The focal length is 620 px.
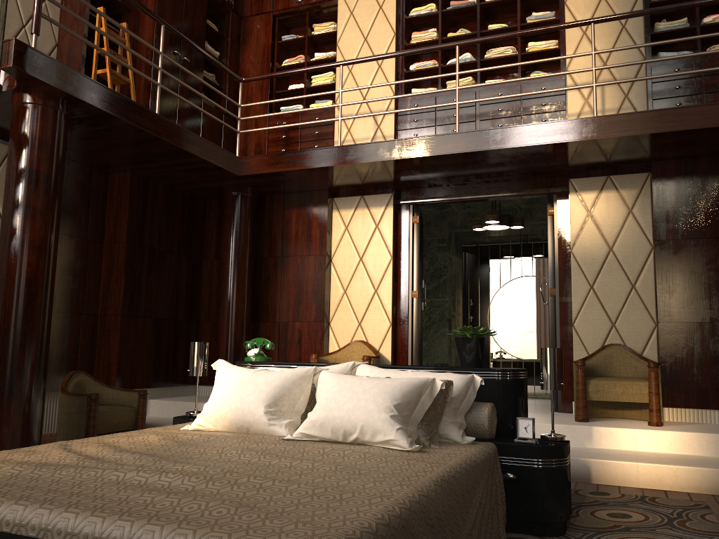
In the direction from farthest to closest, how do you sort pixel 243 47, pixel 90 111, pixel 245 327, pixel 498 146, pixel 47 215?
pixel 243 47, pixel 245 327, pixel 498 146, pixel 90 111, pixel 47 215

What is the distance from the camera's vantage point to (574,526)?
265cm

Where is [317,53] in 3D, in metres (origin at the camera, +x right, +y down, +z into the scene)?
(-0.43, -2.18, 6.29)

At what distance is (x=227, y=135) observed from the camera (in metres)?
6.29

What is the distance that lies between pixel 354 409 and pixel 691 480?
7.31ft

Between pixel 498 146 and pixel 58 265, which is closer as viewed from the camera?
pixel 498 146

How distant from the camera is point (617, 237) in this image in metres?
4.84

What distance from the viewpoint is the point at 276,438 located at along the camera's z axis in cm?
239

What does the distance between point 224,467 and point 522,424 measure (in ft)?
4.31

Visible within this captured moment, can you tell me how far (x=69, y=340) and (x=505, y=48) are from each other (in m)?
4.41

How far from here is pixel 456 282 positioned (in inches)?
280

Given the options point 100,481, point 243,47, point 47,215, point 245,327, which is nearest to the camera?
point 100,481

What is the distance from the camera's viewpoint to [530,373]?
6779 mm

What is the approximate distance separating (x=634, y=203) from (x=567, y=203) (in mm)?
518

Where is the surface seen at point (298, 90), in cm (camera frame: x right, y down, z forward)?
(-62, -181, 629)

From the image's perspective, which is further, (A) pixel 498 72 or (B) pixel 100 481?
(A) pixel 498 72

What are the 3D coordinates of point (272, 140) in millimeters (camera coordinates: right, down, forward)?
(-866, -1286, 6216)

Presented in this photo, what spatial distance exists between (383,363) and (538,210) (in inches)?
101

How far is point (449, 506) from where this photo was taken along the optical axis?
178cm

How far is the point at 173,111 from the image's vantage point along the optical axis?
551 cm

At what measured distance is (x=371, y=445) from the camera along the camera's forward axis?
91.6 inches

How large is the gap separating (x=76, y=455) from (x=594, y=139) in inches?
147
